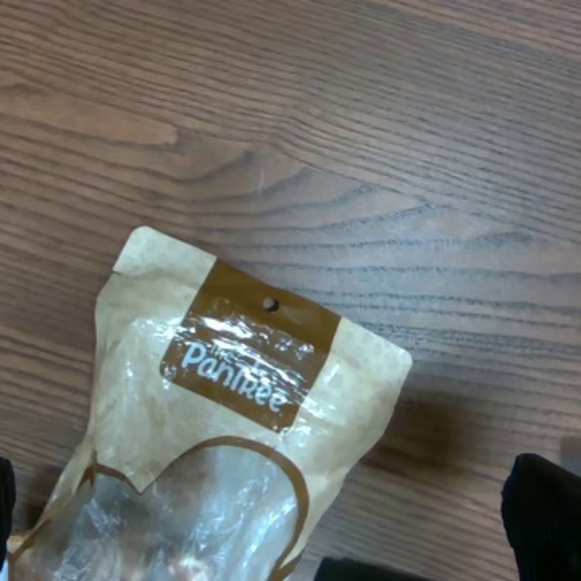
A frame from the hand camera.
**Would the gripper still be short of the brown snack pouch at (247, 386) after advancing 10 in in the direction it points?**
no

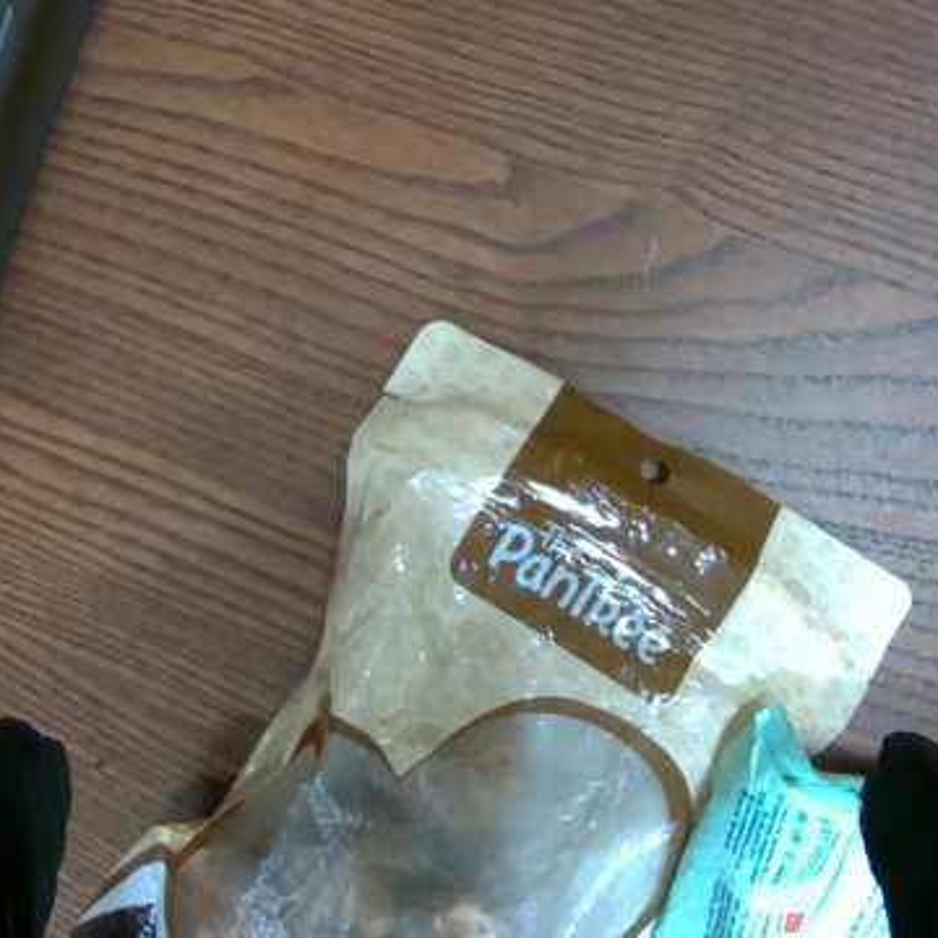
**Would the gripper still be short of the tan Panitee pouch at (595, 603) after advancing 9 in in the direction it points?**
no

